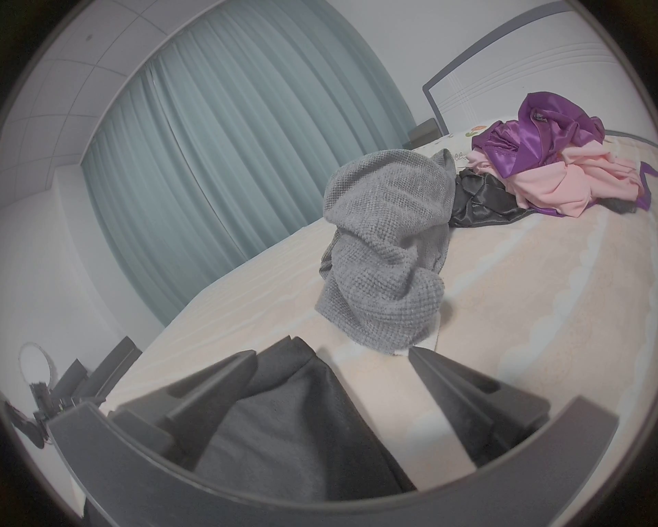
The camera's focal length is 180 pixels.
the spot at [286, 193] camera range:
124.3 cm
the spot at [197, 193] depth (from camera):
117.5 cm
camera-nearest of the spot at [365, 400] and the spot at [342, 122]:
the spot at [365, 400]
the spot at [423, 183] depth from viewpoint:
17.2 cm
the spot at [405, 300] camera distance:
9.3 cm
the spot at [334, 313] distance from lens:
13.9 cm
